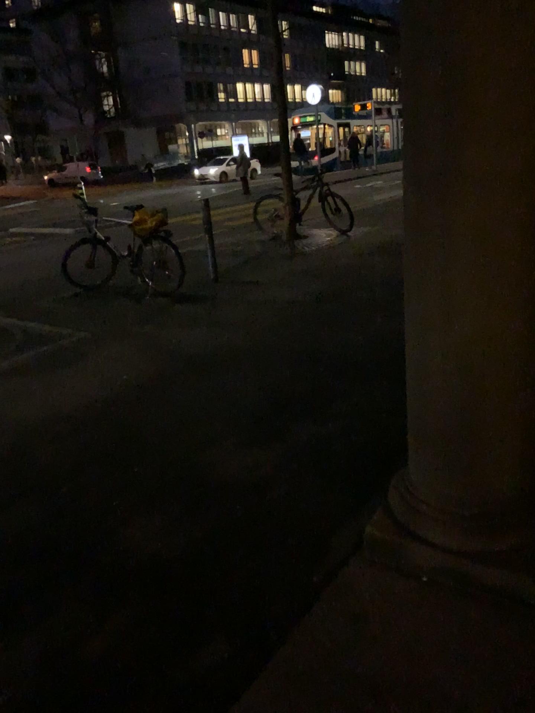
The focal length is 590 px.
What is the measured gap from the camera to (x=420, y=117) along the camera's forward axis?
160cm

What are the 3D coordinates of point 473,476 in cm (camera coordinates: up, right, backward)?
(-40, 66, -188)

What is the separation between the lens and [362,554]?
2100 millimetres

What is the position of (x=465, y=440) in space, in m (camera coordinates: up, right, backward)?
(-0.28, 0.62, -1.85)

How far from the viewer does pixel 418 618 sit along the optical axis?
180 cm

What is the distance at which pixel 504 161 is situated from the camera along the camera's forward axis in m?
1.56

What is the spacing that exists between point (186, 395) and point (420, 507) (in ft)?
6.64

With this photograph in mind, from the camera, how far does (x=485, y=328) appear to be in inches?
67.2

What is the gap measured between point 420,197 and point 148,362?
3050mm

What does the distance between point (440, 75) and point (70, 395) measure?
3123 mm

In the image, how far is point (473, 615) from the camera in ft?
5.88

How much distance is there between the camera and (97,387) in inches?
158

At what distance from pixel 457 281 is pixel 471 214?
0.62 ft

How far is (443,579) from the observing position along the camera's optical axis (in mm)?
1913

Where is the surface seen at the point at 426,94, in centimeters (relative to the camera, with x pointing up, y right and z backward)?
(67, 42, -157)

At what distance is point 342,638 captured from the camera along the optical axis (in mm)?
1765
